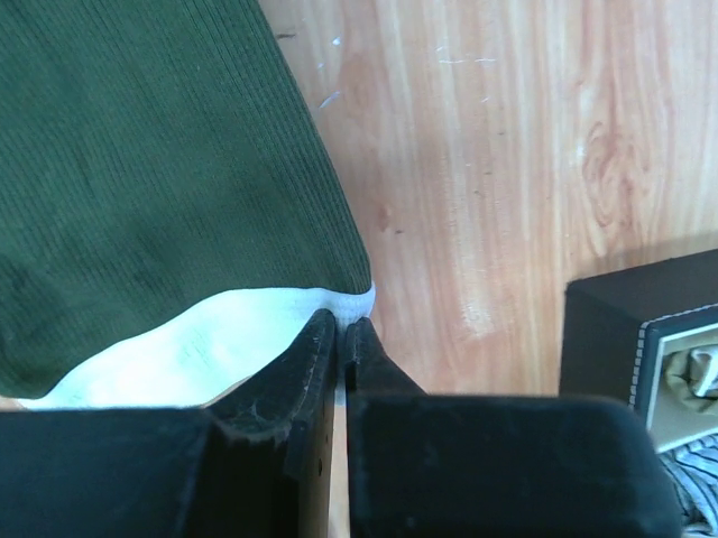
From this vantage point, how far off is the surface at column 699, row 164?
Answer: Approximately 218 millimeters.
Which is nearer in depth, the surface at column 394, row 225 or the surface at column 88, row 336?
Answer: The surface at column 88, row 336, I think.
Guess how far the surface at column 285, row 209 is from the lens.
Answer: Its depth is about 149 millimeters.
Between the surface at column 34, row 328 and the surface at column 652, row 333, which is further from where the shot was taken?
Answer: The surface at column 652, row 333 is the farther one.
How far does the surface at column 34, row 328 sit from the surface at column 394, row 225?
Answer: I get 126 millimeters.
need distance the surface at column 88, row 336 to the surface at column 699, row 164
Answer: About 263 millimeters.
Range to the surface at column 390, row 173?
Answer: The surface at column 390, row 173 sits about 178 millimeters away.
